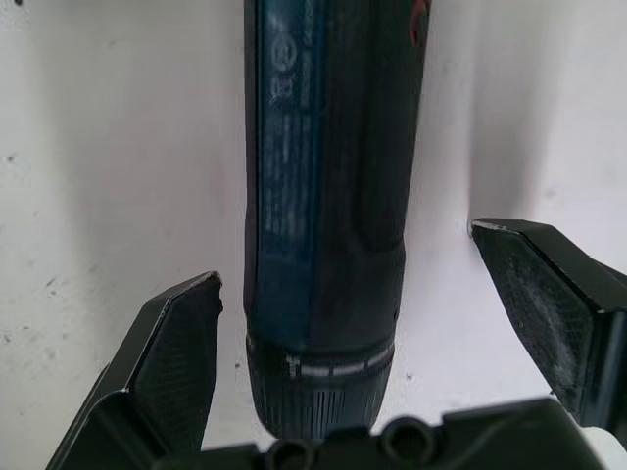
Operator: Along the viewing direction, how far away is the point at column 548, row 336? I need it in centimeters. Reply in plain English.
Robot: 7.3 cm, roughly.
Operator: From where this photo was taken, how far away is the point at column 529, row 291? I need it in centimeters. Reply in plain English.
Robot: I'd say 7.8 cm.
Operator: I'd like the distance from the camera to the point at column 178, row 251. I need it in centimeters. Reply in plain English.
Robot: It's roughly 11.4 cm from the lens.
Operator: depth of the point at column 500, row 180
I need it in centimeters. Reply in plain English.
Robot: It's about 10.3 cm away.
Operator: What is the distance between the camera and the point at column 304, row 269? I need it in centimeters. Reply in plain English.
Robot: Depth: 7.7 cm.
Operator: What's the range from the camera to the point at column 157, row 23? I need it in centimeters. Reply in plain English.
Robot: Roughly 9.5 cm from the viewpoint.
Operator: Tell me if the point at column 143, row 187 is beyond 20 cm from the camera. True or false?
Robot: False
